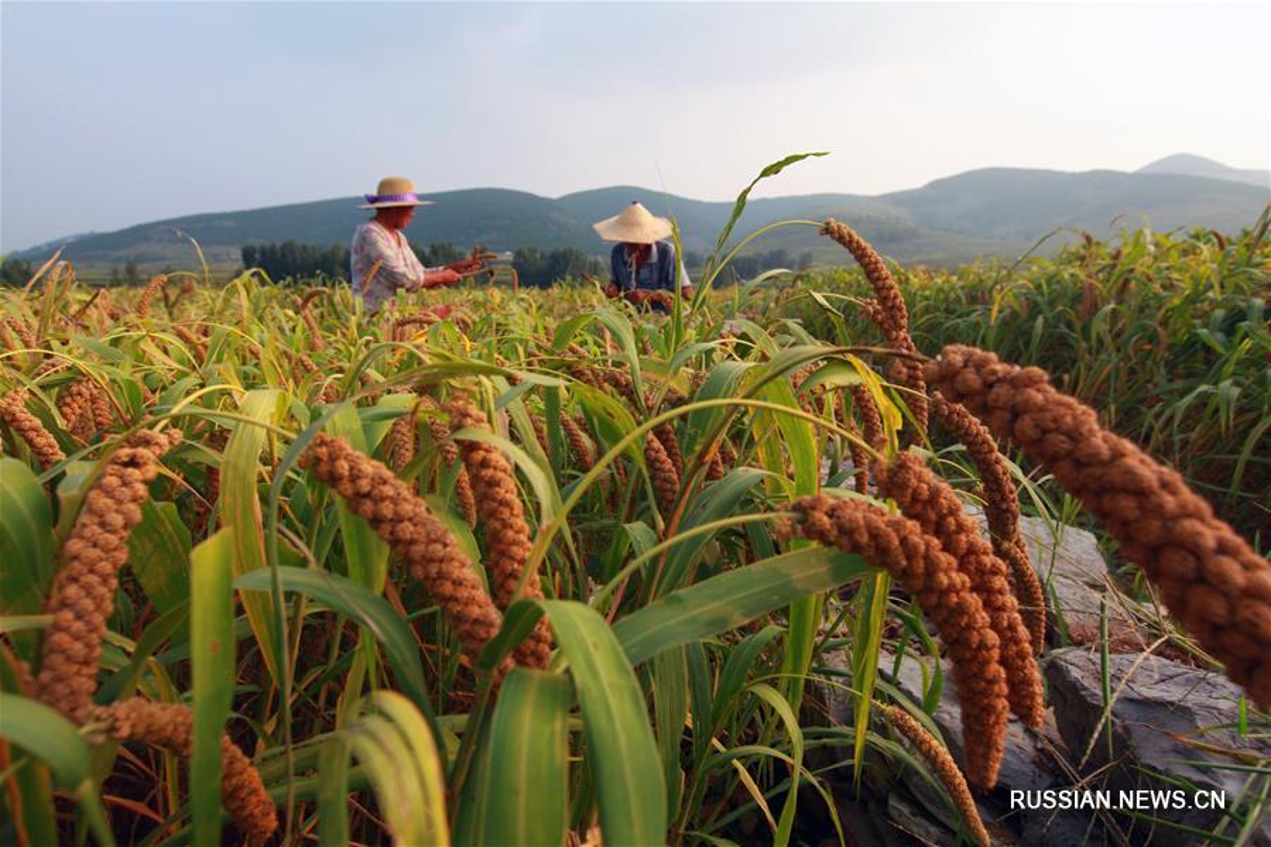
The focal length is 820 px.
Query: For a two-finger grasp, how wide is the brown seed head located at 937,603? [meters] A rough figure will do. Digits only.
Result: 0.03
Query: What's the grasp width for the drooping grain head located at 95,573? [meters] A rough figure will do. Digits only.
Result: 0.03
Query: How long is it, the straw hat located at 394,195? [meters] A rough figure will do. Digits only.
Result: 0.37
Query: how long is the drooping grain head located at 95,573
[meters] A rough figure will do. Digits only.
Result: 0.16
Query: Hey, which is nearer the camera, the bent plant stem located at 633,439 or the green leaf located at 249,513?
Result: bent plant stem
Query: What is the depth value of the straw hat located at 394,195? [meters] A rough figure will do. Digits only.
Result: 4.26
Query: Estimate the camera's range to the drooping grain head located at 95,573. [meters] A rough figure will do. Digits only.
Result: 0.46
